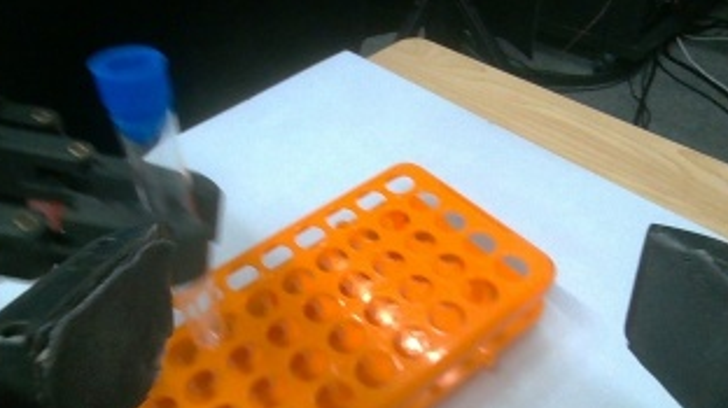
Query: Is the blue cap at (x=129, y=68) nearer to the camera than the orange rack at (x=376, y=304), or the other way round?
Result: The blue cap, I think.
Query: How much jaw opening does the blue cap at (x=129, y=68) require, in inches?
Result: Looks like 0.6 inches.
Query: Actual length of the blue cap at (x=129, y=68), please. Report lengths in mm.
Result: That's around 22 millimetres.
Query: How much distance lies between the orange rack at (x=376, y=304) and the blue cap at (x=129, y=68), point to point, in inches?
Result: Around 6.9 inches.
